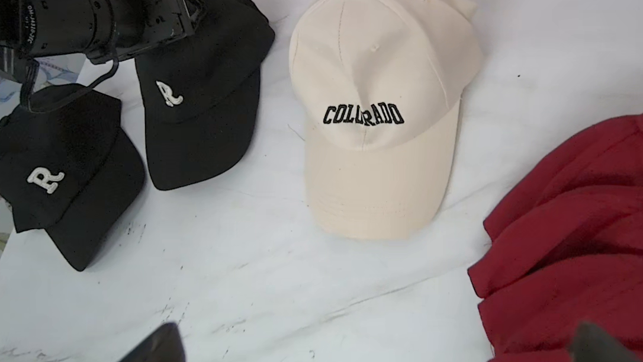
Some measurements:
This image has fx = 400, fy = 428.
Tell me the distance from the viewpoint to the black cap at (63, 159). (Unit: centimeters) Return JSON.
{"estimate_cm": 50.6}
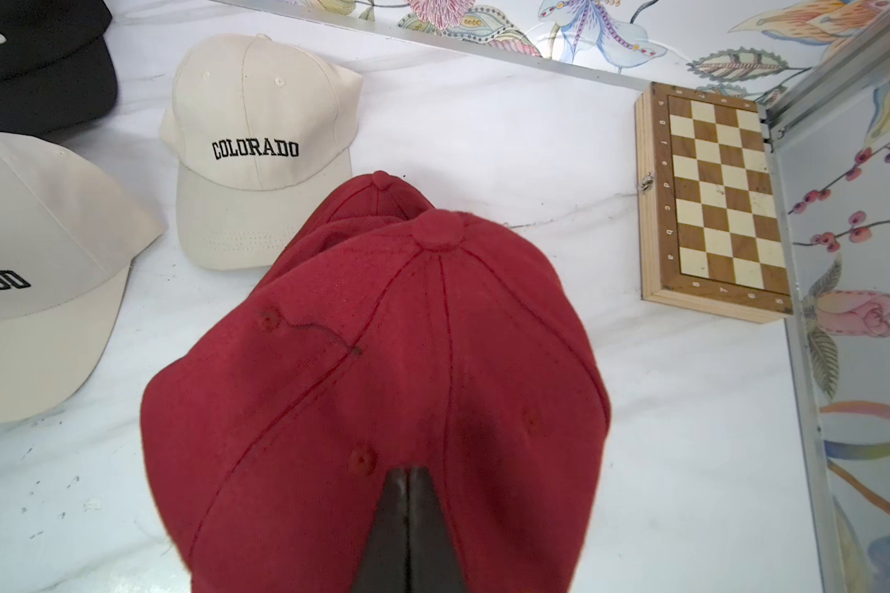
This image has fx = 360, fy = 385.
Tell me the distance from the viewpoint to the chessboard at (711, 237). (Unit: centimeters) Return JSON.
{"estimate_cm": 35.5}
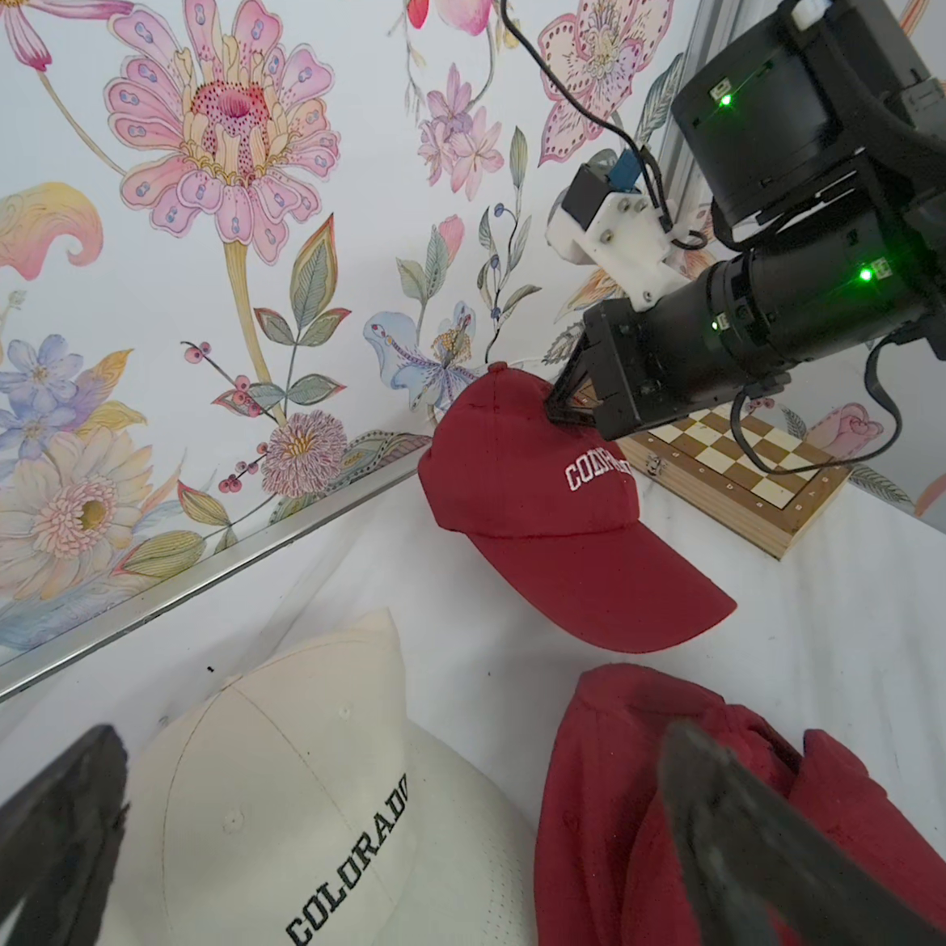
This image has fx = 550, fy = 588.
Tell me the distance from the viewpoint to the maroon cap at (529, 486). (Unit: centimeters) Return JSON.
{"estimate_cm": 35.7}
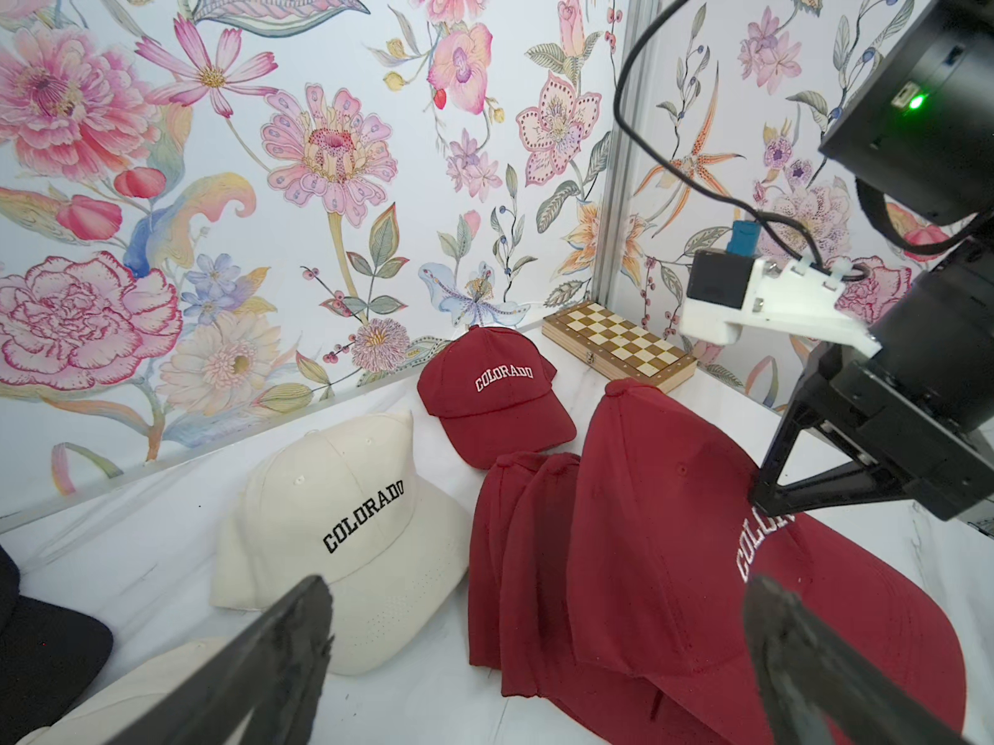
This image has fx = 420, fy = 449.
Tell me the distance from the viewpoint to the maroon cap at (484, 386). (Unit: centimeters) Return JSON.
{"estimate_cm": 53.4}
